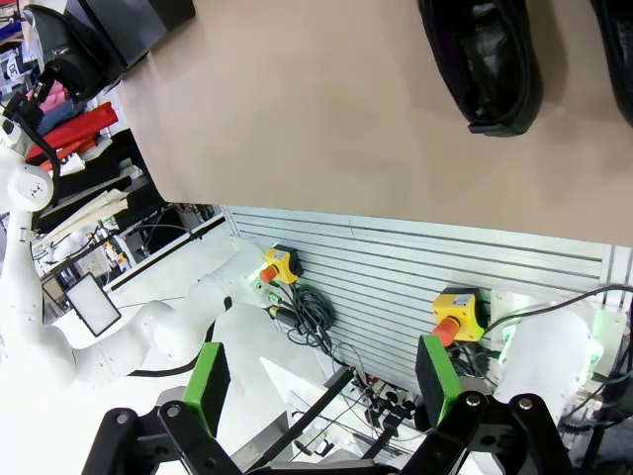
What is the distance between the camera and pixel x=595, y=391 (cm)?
Around 44.3 cm.
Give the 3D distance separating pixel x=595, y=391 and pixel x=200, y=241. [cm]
Around 127.8 cm.
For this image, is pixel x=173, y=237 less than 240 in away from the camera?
Yes.
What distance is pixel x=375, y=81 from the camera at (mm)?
Around 357 mm.
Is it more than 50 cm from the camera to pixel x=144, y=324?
Yes.
